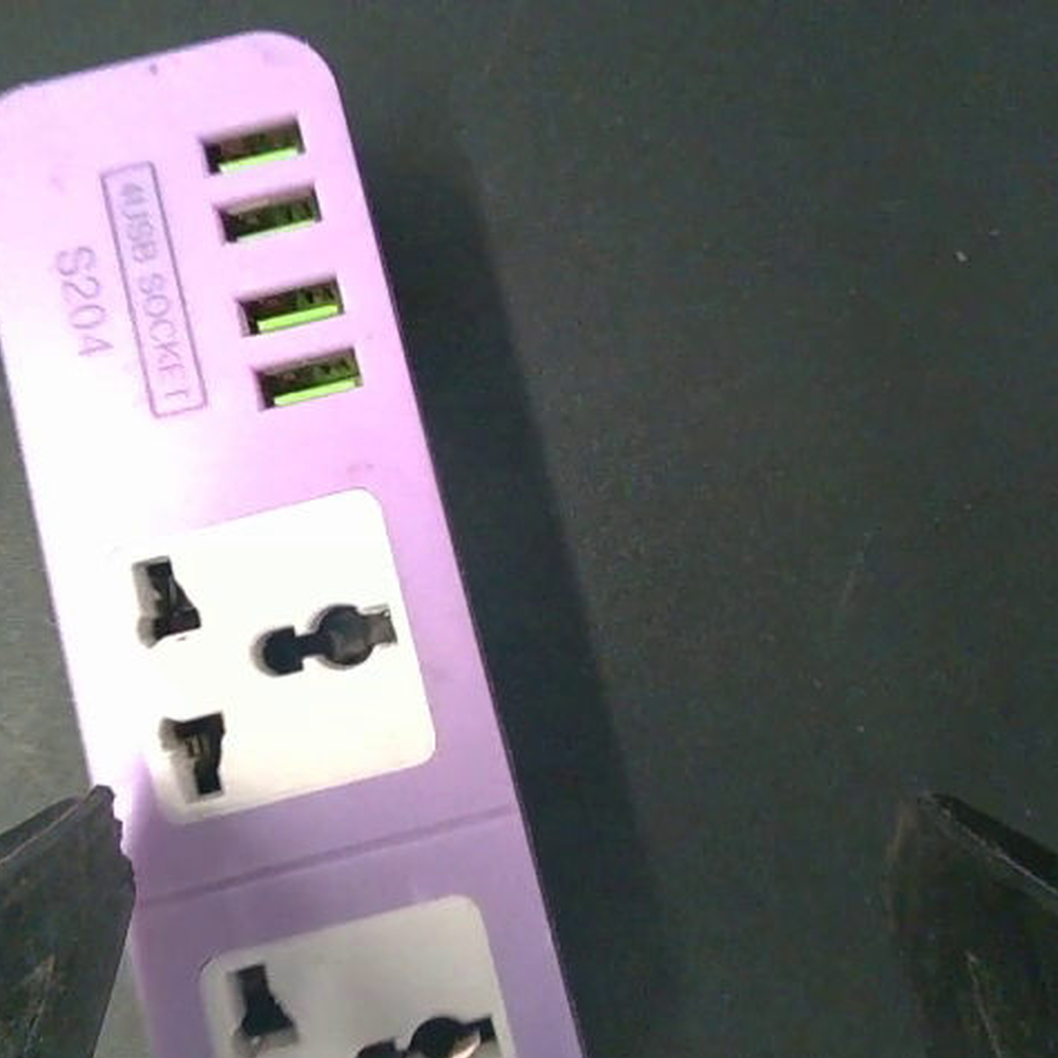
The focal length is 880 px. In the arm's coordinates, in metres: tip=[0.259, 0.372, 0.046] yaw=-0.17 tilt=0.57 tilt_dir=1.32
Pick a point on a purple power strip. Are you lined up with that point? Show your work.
Purple power strip: pixel (155, 434)
Where the gripper would land: (501, 828)
Offset right in the picture ~ -0.042 m
Offset up in the picture ~ 0.046 m
Picture right, in the arm's axes = (cos(yaw), sin(yaw)) = (cos(-0.17), sin(-0.17)) = (0.986, -0.169)
Picture up, in the arm's axes = (-sin(yaw), cos(yaw)) = (0.169, 0.986)
Move = offset right * picture right + offset up * picture up = -0.042 * (0.986, -0.169) + 0.046 * (0.169, 0.986) = (-0.034, 0.052) m
New position = tip + move = (0.259, 0.372) + (-0.034, 0.052) = (0.225, 0.424) m
Distance to move = sqrt((-0.034)**2 + 0.052**2) = 0.062 m
Lined up (within 0.02 m)? 0.062 >= 0.02, so no
